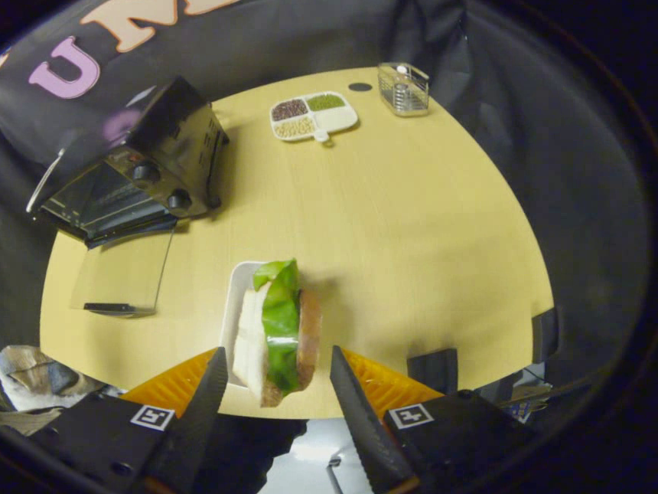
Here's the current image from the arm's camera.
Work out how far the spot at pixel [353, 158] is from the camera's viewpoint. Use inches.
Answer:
14.8 in from the camera.
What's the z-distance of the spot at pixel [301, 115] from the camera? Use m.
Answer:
I'd say 0.419 m.
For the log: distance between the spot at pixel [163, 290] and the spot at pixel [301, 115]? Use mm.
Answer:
Close to 432 mm.
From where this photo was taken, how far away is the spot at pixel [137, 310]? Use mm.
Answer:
That's 276 mm.
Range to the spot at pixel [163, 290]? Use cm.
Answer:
Around 30.8 cm.
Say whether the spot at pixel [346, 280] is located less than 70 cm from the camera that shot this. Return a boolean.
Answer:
True
